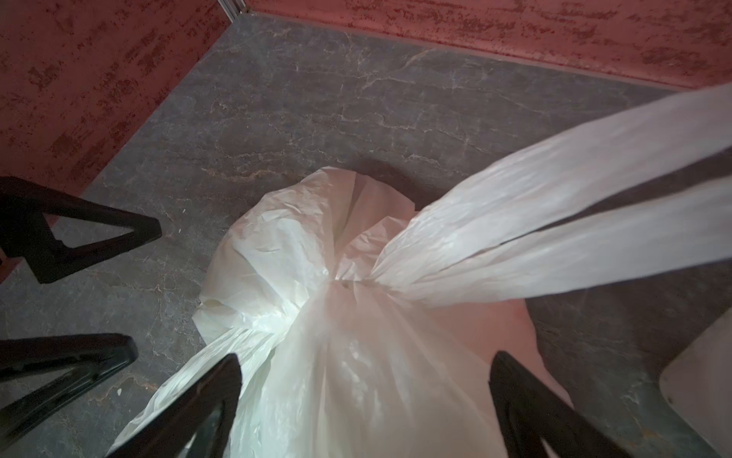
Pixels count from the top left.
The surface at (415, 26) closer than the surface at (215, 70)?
yes
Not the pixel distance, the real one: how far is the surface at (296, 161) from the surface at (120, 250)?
around 0.213 meters
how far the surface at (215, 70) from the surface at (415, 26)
around 0.376 meters
